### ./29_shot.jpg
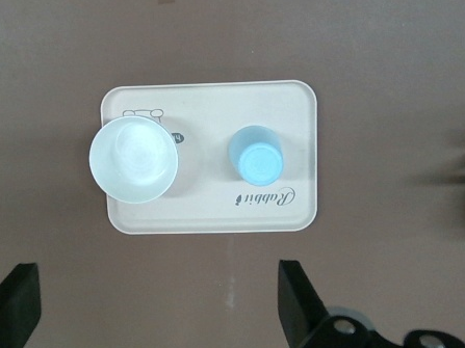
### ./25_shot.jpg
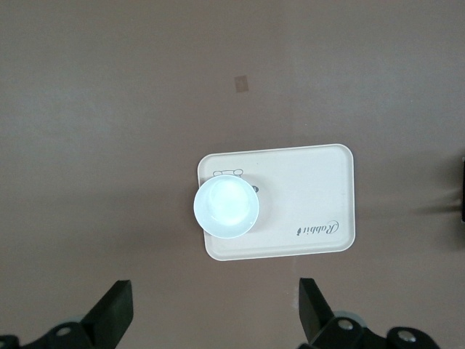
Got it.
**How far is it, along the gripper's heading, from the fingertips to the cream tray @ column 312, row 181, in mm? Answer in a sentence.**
Along where the gripper points, the separation between its tips and the cream tray @ column 312, row 181 is 400mm.

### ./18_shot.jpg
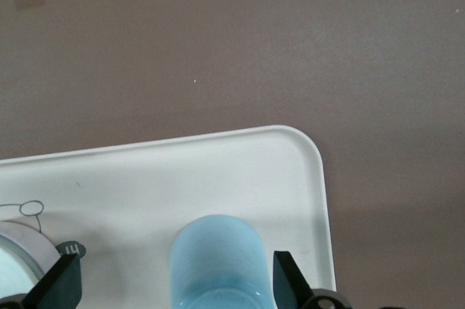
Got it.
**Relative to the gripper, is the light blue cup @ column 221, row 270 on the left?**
No.

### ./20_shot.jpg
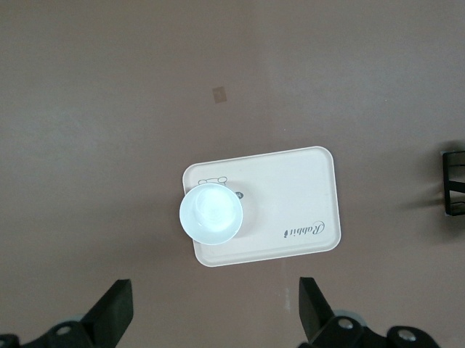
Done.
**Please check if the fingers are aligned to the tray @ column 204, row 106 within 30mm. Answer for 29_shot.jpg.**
No.

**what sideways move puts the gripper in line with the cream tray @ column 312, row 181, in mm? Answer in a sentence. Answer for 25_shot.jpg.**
The lateral shift required before the jaws line up with the cream tray @ column 312, row 181 is 164mm to the right.

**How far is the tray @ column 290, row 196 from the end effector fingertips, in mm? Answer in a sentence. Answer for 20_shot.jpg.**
From the end effector fingertips to the tray @ column 290, row 196 it is 432mm.

